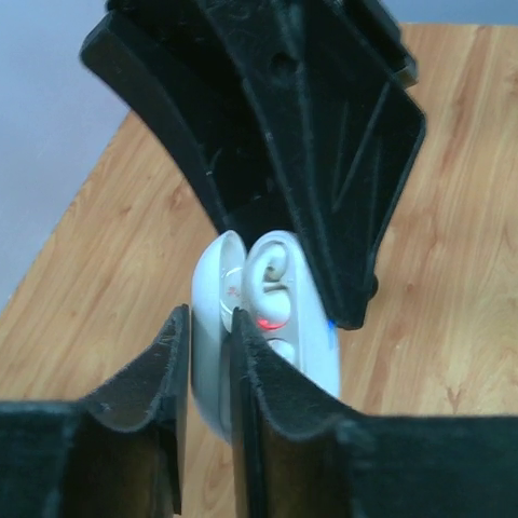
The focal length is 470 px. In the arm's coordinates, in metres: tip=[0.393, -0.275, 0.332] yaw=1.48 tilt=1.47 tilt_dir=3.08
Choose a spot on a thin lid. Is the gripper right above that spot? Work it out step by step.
Thin lid: at (213, 291)
Going straight down, the gripper lands at: (212, 318)
Error right in the image ≈ 0.004 m
Error up in the image ≈ 0.001 m
Image right, in the arm's axes = (cos(yaw), sin(yaw)) = (cos(1.48), sin(1.48)) = (0.091, 0.996)
Image up, in the arm's axes = (-sin(yaw), cos(yaw)) = (-0.996, 0.091)
Move = error right × image right + error up × image up = 0.004 × (0.091, 0.996) + 0.001 × (-0.996, 0.091) = (-0.001, 0.004) m
New position = tip + move = (0.393, -0.275) + (-0.001, 0.004) = (0.392, -0.271) m
Length of the move = √((-0.001)² + 0.004²) = 0.004 m
Lined up (within 0.02 m)? 0.004 < 0.02, so yes
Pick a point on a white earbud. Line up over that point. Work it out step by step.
White earbud: at (269, 270)
Going straight down, the gripper lands at: (212, 318)
Error right in the image ≈ 0.019 m
Error up in the image ≈ 0.013 m
Image right, in the arm's axes = (cos(yaw), sin(yaw)) = (cos(1.48), sin(1.48)) = (0.091, 0.996)
Image up, in the arm's axes = (-sin(yaw), cos(yaw)) = (-0.996, 0.091)
Move = error right × image right + error up × image up = 0.019 × (0.091, 0.996) + 0.013 × (-0.996, 0.091) = (-0.011, 0.020) m
New position = tip + move = (0.393, -0.275) + (-0.011, 0.020) = (0.382, -0.255) m
Length of the move = √((-0.011)² + 0.020²) = 0.023 m
Lined up before moving (within 0.02 m)? 0.023 ≥ 0.02, so no
